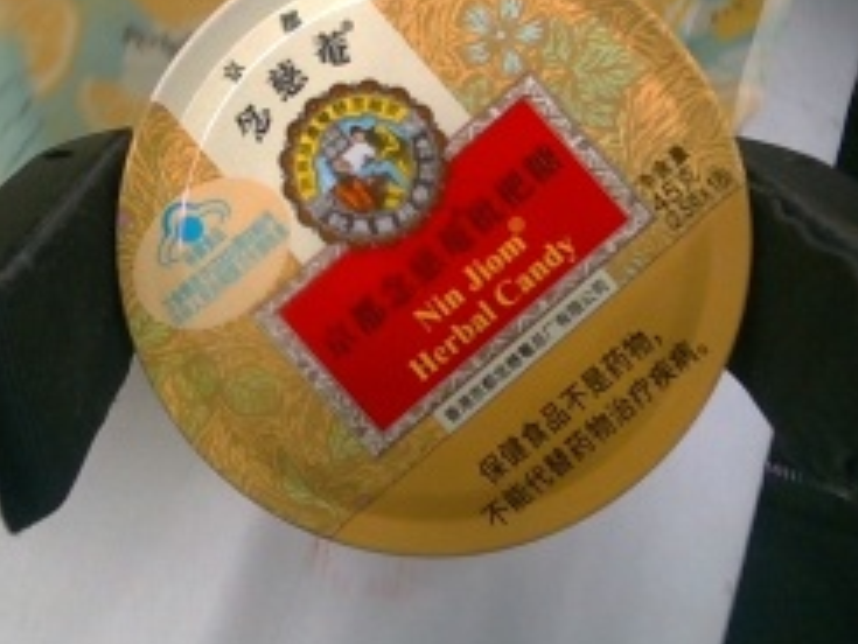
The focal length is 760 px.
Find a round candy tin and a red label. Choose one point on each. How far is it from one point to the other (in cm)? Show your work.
Round candy tin: at (436, 204), depth ~ 7.6 cm
Red label: at (400, 313), depth ~ 7.6 cm
Offset in the image plane ~ 1.1 cm
Depth offset = 7.6 - 7.6 = 0.0 cm
Total distance = sqrt(offset in the image plane**2 + depth offset**2) = sqrt(1.1**2 + 0.0**2) = 1.1 cm
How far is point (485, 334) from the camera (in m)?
0.08
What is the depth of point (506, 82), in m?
0.08
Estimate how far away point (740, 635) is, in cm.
21.0
